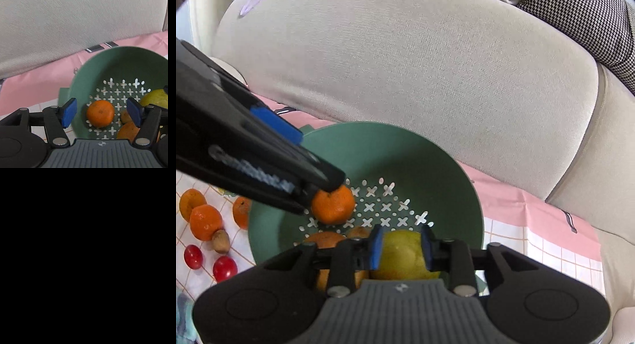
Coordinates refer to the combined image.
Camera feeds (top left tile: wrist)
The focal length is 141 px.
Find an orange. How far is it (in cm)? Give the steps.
Pixel: (100, 113)
Opposite edges: (89, 121), (113, 105)
Span in the image = √((113 - 89)² + (121 - 105)²) = 29 px
Real span ≈ 4.8 cm
Depth = focal length · real span / span in the image = 141 · 4.8 / 29 = 23.3 cm
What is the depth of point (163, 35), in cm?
39.9
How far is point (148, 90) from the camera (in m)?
0.284
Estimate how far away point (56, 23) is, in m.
0.297
